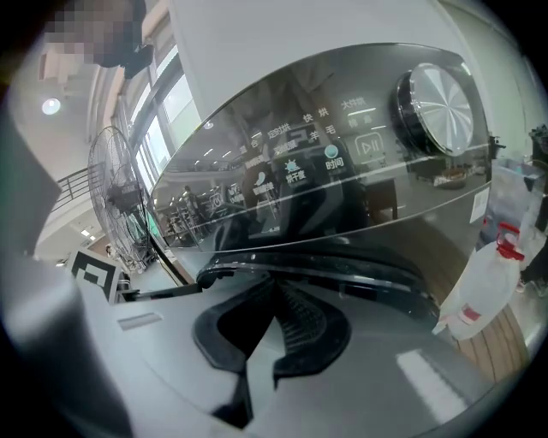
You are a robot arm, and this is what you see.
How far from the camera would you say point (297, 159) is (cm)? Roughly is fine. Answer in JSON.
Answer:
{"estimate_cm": 10}
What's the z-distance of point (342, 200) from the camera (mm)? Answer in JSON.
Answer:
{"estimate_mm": 99}
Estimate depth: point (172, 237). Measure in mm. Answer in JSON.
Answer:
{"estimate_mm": 218}
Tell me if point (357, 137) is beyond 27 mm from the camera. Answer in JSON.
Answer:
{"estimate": true}
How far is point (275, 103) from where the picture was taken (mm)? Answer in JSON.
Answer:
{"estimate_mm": 75}
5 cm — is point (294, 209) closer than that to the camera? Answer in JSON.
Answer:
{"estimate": false}
